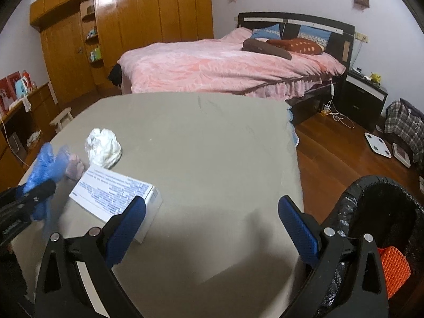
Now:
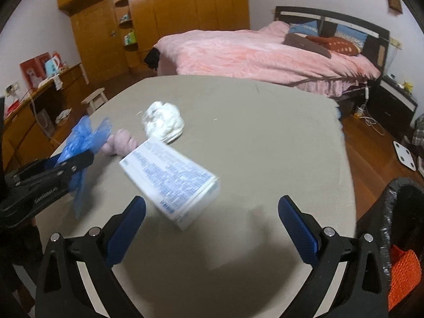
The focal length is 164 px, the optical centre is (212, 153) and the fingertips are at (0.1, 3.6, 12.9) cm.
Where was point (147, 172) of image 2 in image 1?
[94, 198]
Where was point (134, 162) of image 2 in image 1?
[81, 192]
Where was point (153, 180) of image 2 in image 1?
[101, 202]
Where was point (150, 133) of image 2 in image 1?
[91, 160]
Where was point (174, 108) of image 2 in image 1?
[111, 134]
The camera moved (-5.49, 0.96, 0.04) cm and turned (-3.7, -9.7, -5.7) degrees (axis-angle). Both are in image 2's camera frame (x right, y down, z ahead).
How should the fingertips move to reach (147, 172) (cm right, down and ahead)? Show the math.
Same point in image 1: (94, 198)
Lens distortion: too large to triangulate
Estimated depth ~ 15.3 cm
Right of the camera ~ -6.5 cm
Down from the camera ~ 2.0 cm
From the fingertips = (right, down, depth) - fingertips = (-6.5, 2.0, 15.3) - (0.1, 3.6, 12.9) = (-6.6, -1.6, 2.4) cm
Between the fingers? no
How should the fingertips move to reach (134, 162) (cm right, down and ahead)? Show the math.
Same point in image 1: (81, 192)
Lens distortion: too large to triangulate
Estimated depth ~ 16.4 cm
Right of the camera ~ -8.5 cm
Down from the camera ~ 1.0 cm
From the fingertips = (right, down, depth) - fingertips = (-8.5, 1.0, 16.4) - (0.1, 3.6, 12.9) = (-8.6, -2.6, 3.5) cm
Between the fingers? no
